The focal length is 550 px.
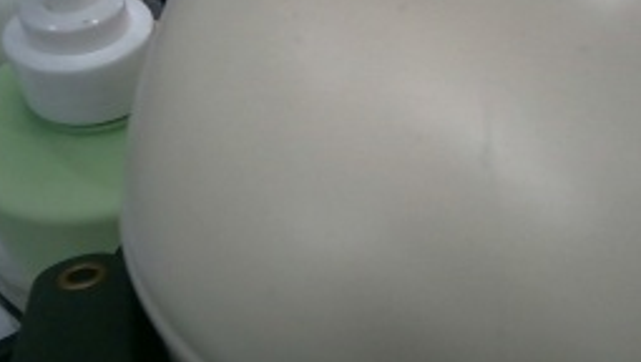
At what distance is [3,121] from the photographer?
14.7cm

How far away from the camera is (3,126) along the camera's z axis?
0.480 ft

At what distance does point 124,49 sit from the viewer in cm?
13.3

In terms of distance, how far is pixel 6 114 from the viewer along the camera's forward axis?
0.149 m

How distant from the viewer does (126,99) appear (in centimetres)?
14.0

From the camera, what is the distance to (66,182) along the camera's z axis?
0.135 metres

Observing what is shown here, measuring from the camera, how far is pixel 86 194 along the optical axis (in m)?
0.133

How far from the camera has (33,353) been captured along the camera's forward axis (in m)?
0.067
